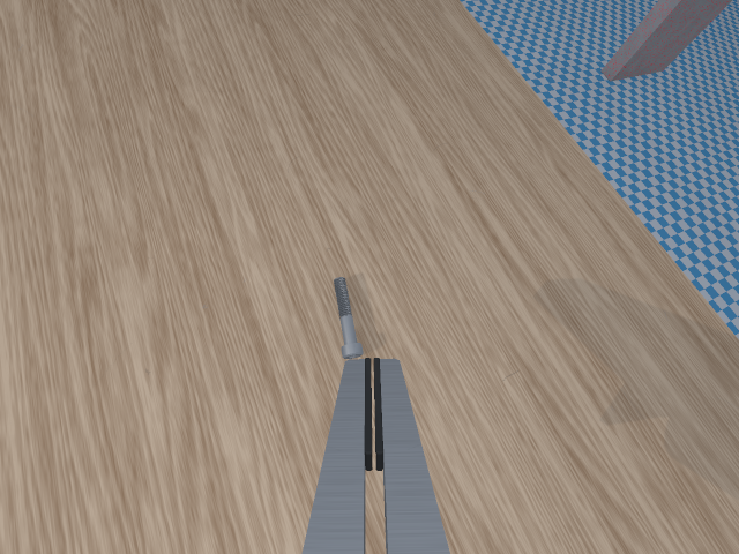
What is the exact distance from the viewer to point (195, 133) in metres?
0.257

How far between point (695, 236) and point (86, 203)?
2.061 metres

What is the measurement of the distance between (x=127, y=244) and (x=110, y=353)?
0.222 feet

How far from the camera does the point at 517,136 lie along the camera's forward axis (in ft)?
1.055

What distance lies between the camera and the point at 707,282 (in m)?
1.409

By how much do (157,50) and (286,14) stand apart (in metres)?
0.127

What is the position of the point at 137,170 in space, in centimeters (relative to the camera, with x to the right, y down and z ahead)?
(-15.7, -7.3, 23.6)

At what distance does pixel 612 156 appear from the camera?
5.381 ft

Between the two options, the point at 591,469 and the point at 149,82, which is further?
the point at 149,82

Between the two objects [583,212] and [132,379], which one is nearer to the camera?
[132,379]

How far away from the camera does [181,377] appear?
0.188 m

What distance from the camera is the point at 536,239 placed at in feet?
0.898

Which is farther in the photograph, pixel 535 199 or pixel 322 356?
pixel 535 199

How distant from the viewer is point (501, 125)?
1.064 feet

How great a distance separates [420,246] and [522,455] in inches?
5.71

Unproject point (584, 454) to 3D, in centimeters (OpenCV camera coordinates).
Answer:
(13.0, 10.7, 21.0)

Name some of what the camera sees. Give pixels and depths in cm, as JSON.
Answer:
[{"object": "bolt", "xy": [346, 321], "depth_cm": 20.7}]

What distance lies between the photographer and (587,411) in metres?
0.221
